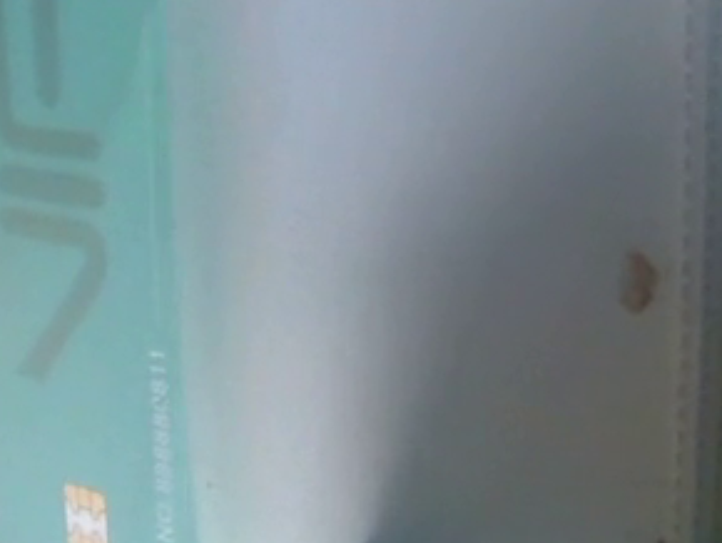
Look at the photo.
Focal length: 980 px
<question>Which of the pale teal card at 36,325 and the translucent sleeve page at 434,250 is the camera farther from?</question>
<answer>The pale teal card is further away.</answer>
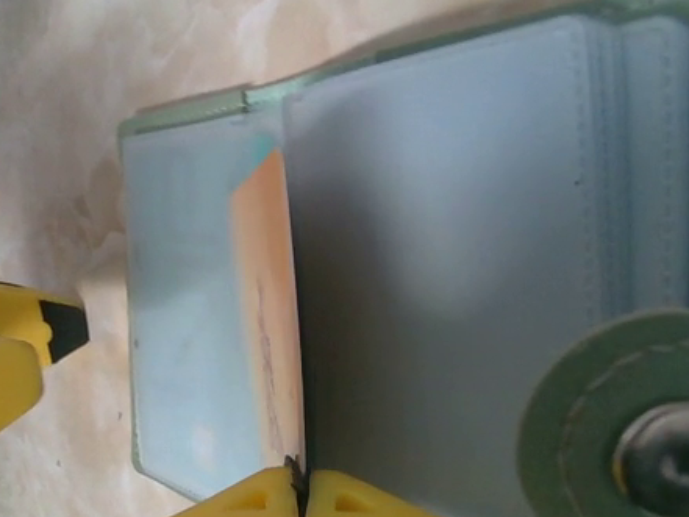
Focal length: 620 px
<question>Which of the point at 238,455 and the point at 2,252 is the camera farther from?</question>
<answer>The point at 2,252 is further away.</answer>
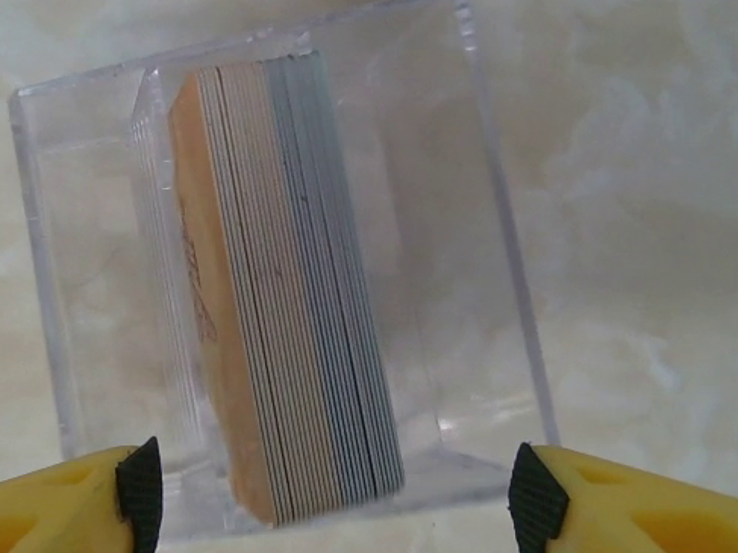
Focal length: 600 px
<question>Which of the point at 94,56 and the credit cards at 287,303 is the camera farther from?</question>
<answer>The point at 94,56 is further away.</answer>
